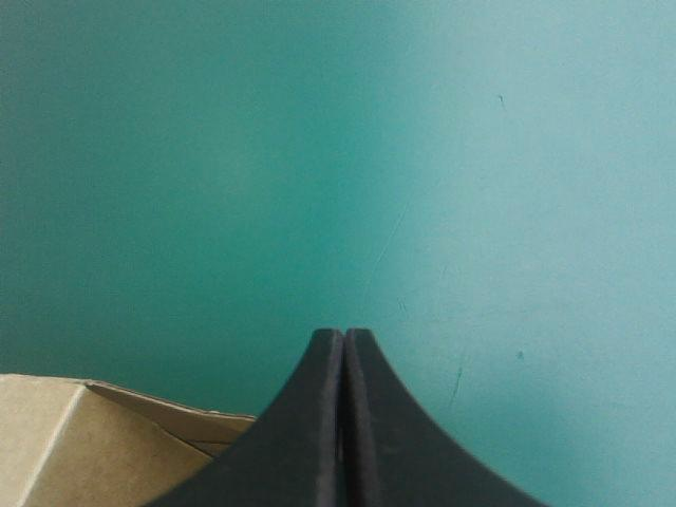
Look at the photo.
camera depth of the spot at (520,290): 32 cm
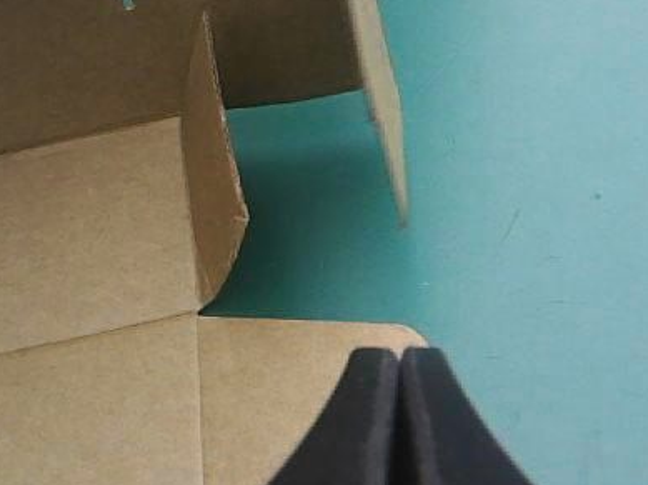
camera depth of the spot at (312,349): 35 cm
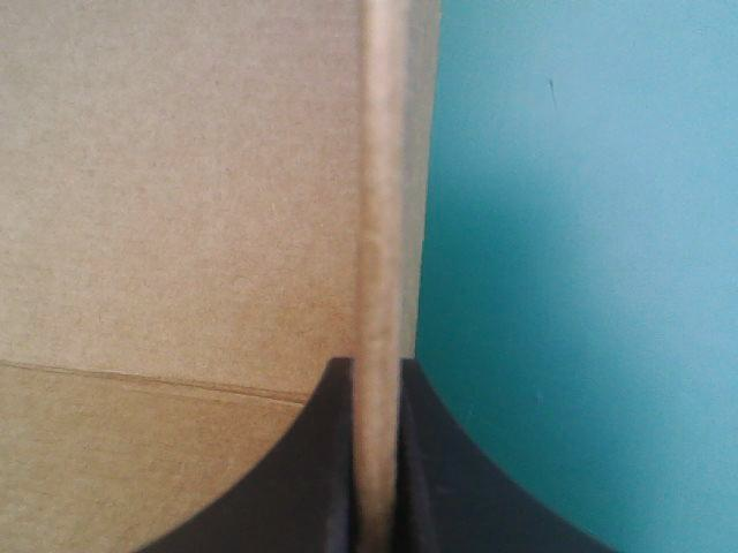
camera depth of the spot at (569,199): 32 cm
